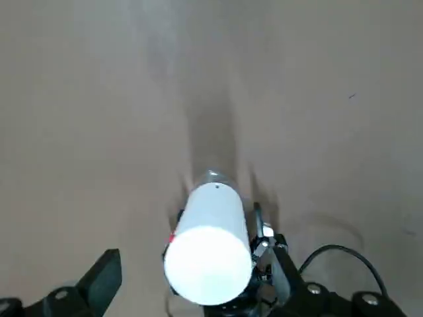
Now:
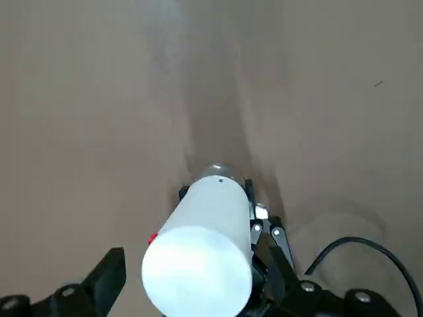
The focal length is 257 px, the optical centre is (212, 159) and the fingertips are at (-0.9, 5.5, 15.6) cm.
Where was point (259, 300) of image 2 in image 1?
[255, 300]
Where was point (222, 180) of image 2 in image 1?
[218, 186]
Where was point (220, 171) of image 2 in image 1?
[216, 178]
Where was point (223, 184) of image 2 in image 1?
[219, 190]
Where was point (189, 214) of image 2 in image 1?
[197, 217]
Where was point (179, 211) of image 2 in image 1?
[188, 214]
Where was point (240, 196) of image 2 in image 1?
[235, 199]
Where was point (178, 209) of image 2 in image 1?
[187, 213]
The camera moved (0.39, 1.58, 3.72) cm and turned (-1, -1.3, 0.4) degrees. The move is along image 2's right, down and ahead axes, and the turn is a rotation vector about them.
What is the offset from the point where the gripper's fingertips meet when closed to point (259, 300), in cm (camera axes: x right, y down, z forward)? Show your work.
In image 1: (255, 300)
Lens distortion: small
Without the rotation = (255, 300) rotated by (1, 1.3, -0.4) degrees = (262, 294)
Disparity in y = 294 − 300 = -6 px, too small to triangulate
Depth ≈ 25.0 cm
Right of the camera ≈ 4.6 cm
Down from the camera ≈ 13.9 cm
Offset = (right, down, depth) − fingertips = (4.6, 13.9, 25.0) − (-0.9, 5.5, 15.6) = (5.5, 8.4, 9.4) cm
Between the fingers? no
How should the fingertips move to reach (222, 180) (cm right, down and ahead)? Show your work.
In image 1: (218, 186)
Lens distortion: small
Without the rotation = (218, 186) rotated by (1, 1.3, -0.4) degrees = (224, 181)
Disparity in x = 224 − 222 = 2 px, too small to triangulate
Depth ≈ 22.4 cm
Right of the camera = (x − centre x) × depth ÷ focal length = (222 − 212) × 22.4 ÷ 257 = 0.9 cm
Down from the camera = (y − centre y) × depth ÷ focal length = (180 − 159) × 22.4 ÷ 257 = 1.8 cm
Offset = (right, down, depth) − fingertips = (0.9, 1.8, 22.4) − (-0.9, 5.5, 15.6) = (1.8, -3.7, 6.8) cm
Between the fingers? no
